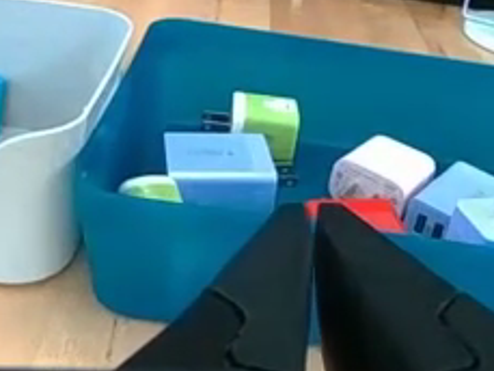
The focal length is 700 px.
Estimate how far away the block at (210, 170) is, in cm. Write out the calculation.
Real size ~ 5.5 cm
Edges: (167, 169), (277, 174)
Apparent size = sqrt((277 - 167)**2 + (174 - 169)**2) = 110 px
Depth = focal length * real size / apparent size = 700 * 5.5 / 110 = 35.0 cm
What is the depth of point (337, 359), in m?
0.09
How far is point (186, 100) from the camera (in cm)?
43.3
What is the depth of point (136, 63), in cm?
36.3
